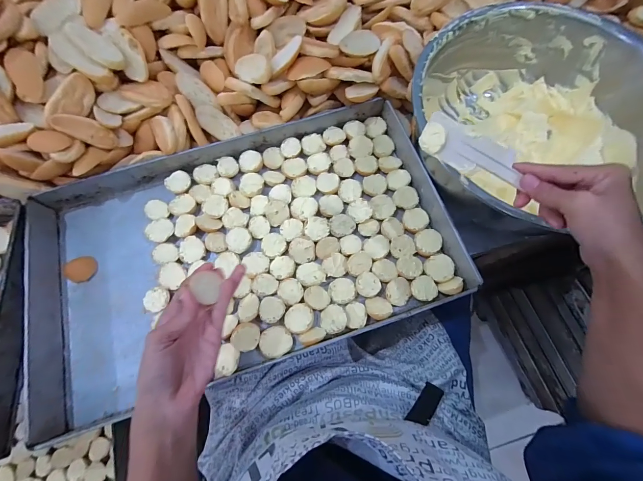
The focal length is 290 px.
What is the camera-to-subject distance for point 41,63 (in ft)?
1.433

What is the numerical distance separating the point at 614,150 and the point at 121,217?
0.836m

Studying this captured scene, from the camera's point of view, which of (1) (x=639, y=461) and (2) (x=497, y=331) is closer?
(1) (x=639, y=461)

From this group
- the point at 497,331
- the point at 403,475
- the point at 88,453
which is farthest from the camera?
the point at 497,331

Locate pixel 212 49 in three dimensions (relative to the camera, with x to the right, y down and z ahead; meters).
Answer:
(-0.191, -0.333, 0.513)

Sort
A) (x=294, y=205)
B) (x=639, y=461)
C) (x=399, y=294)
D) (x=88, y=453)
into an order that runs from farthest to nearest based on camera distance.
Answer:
(x=88, y=453)
(x=294, y=205)
(x=399, y=294)
(x=639, y=461)

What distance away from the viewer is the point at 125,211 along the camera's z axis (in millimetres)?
510

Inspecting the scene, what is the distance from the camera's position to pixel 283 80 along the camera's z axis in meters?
0.485

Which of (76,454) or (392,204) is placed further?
(76,454)

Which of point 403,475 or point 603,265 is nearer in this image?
point 403,475

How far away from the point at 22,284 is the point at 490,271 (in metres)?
1.072

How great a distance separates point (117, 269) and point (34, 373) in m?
0.166

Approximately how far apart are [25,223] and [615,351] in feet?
2.457

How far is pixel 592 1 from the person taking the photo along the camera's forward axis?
52.8cm

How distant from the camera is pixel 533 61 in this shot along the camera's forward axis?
0.533 metres

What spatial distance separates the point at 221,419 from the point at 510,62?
30.91 inches

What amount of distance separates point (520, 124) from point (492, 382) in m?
0.855

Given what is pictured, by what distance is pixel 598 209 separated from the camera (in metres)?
0.246

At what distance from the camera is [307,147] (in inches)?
20.87

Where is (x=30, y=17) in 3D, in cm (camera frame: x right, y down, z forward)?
(-43.7, -33.6, 44.2)

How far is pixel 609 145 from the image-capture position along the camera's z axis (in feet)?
1.610

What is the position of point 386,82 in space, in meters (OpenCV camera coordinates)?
(0.115, -0.281, 0.521)

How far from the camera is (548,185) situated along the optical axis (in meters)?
0.287
